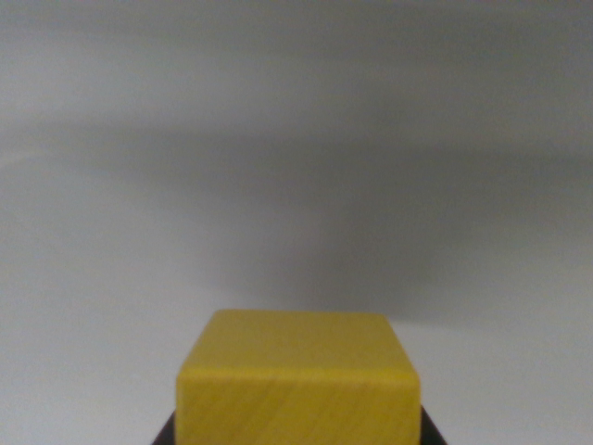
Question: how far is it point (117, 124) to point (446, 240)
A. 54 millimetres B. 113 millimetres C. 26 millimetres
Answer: B

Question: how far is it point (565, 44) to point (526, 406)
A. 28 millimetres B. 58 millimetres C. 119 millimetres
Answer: C

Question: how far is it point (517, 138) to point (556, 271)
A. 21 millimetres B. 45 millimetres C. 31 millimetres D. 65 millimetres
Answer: B

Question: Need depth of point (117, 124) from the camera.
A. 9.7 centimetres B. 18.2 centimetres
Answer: B

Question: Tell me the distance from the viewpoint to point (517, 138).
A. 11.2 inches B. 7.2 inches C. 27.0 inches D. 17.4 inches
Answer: B

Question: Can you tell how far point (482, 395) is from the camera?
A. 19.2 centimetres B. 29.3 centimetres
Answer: A

